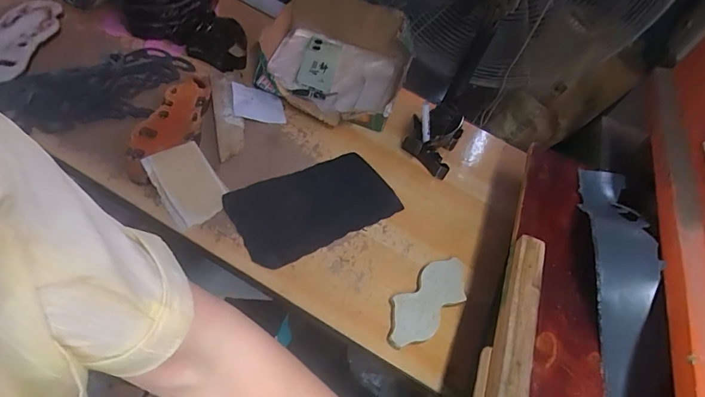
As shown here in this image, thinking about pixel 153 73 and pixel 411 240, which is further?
pixel 153 73

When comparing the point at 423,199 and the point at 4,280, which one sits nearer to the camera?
the point at 4,280

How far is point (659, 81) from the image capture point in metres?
0.757

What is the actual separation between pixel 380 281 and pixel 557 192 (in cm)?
32.4

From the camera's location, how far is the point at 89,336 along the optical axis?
236 mm

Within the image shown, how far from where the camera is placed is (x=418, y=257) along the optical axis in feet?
2.492

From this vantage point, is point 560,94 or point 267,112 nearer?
point 267,112

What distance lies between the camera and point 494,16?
0.870 meters

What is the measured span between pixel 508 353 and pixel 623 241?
238 mm

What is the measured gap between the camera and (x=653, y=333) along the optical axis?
0.505 meters

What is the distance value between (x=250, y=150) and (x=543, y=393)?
0.606m

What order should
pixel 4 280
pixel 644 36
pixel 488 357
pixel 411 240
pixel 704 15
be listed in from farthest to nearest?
1. pixel 644 36
2. pixel 704 15
3. pixel 411 240
4. pixel 488 357
5. pixel 4 280

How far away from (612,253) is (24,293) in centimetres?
63.0

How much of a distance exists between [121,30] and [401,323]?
83.7cm

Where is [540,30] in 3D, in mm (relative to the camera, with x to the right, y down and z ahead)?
(678, -607, 1533)

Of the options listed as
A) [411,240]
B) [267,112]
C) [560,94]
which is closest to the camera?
[411,240]

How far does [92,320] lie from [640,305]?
57.1 cm

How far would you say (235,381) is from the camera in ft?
0.959

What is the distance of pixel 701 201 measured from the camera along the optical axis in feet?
1.715

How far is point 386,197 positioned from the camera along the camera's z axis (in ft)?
2.704

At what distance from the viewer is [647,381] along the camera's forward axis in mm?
500

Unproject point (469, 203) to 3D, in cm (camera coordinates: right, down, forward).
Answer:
(24.0, 1.0, 86.9)

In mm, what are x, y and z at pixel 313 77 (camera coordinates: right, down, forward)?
(-87, -270, 950)
